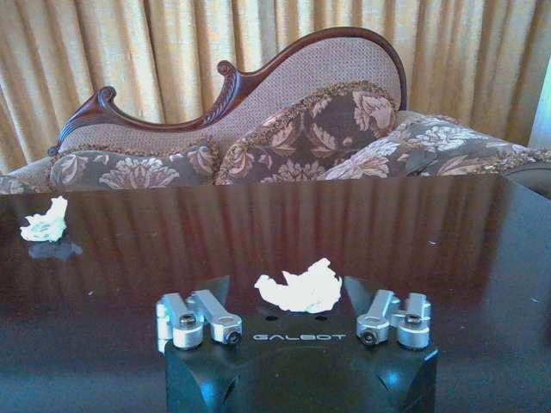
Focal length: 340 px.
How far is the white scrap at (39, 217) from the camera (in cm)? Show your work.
Actual size ≈ 3.9 cm
Opposite edges: (26, 217), (64, 219)
Size in the image = √((64 - 26)² + (219 - 217)²) = 38 px
Depth = focal length · actual size / size in the image = 340 · 3.9 / 38 = 34.9 cm
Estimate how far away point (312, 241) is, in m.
0.31
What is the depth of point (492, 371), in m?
0.18
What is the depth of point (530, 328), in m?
0.20
